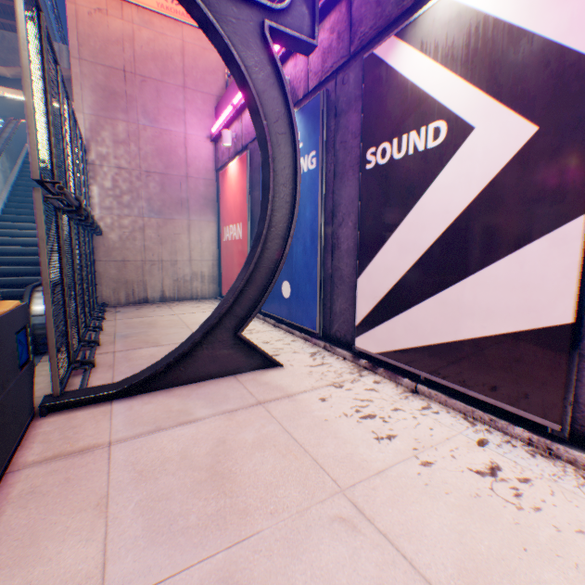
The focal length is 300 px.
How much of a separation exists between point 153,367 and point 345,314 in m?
3.07

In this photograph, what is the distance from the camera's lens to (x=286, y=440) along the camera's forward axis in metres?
2.82

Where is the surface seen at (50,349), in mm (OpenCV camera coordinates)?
(-2708, 631, 3339)

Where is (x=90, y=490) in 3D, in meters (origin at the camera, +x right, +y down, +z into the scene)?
(-1.50, 1.47, 2.22)

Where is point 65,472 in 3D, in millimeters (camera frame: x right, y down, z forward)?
(-1829, 1447, 2408)

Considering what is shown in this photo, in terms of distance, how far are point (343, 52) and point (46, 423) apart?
6443 millimetres

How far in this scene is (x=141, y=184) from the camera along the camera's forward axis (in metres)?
10.1

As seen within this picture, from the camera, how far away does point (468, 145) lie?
3.07 metres

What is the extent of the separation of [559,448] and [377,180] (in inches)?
138

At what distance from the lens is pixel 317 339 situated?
5725 mm

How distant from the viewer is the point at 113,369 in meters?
4.54

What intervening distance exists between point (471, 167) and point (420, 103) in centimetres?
111

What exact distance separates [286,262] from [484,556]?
547 cm

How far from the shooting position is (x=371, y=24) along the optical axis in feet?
13.9

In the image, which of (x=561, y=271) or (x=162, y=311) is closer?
(x=561, y=271)

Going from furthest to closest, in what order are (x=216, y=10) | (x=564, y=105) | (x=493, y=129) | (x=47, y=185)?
(x=216, y=10), (x=47, y=185), (x=493, y=129), (x=564, y=105)

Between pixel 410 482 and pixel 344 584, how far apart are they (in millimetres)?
961

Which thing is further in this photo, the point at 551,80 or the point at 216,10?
the point at 216,10

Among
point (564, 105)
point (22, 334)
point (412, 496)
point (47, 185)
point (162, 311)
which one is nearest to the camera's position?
point (412, 496)

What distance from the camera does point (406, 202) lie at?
3.77 metres

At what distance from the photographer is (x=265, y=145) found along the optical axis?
4.18 metres

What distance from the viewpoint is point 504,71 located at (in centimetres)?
274
